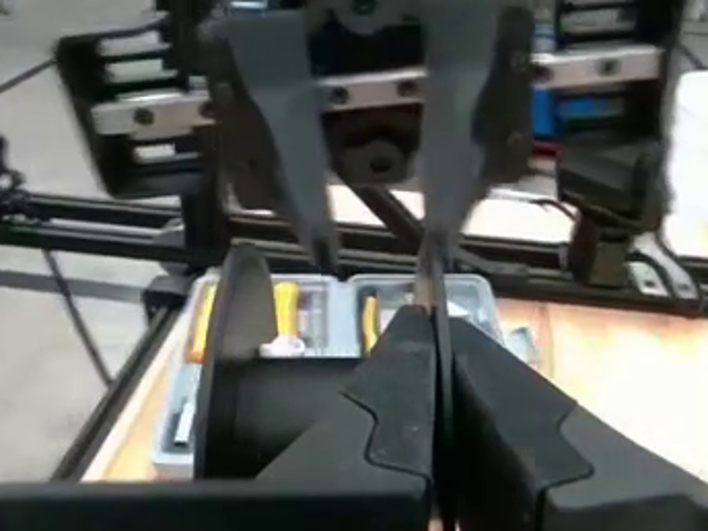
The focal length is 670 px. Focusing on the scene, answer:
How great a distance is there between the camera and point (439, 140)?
0.148m

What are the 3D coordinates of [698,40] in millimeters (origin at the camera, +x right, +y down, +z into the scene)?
(2039, -1332, 3791)

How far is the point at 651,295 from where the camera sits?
22.66 inches

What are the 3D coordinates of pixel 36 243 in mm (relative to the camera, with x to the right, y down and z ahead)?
(-307, -21, 650)

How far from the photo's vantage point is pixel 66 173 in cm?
232.8

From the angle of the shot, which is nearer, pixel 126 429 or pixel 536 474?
pixel 536 474

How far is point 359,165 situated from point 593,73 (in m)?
0.077

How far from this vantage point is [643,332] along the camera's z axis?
1.845 ft

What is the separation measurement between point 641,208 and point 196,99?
44.4 cm

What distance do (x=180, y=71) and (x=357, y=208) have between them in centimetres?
51.3

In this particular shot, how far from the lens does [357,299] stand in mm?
558

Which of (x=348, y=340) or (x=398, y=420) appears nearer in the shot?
(x=398, y=420)

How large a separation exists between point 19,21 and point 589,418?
444.6 centimetres

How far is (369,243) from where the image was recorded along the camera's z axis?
634 mm

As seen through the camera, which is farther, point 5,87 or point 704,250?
point 5,87

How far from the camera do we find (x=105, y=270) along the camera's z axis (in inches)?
73.53

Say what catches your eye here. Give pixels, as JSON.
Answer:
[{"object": "cord", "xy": [427, 268]}]

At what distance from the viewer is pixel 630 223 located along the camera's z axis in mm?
553
